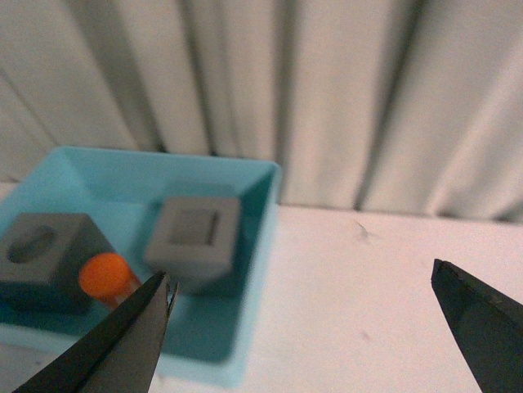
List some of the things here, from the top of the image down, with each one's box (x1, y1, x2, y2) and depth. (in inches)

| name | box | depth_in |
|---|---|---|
| beige curtain | [0, 0, 523, 221] | 12.7 |
| gray block | [145, 196, 241, 296] | 13.9 |
| gray block | [0, 214, 114, 314] | 13.4 |
| orange cylinder | [78, 253, 141, 309] | 12.5 |

